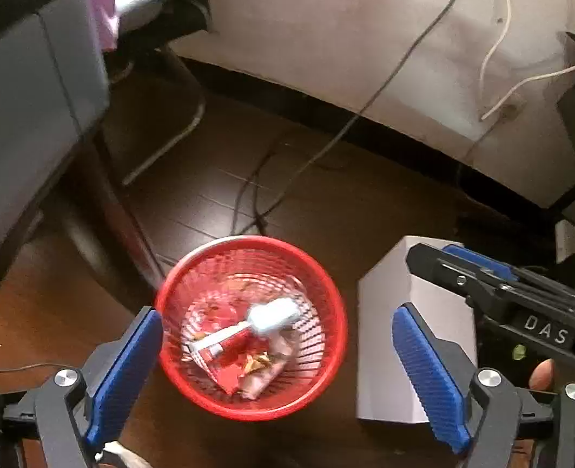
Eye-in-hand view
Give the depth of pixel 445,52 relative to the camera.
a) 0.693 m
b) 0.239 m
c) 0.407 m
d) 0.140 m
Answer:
a) 0.693 m
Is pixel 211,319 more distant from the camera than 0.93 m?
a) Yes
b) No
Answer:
b) No
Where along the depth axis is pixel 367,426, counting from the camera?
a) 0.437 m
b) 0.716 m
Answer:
b) 0.716 m
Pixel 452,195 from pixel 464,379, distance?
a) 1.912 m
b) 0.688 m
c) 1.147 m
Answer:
c) 1.147 m
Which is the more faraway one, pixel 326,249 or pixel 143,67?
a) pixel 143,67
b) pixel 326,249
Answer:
a) pixel 143,67
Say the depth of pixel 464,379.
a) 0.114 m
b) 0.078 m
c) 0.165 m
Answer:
b) 0.078 m
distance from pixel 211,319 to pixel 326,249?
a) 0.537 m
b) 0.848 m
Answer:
a) 0.537 m
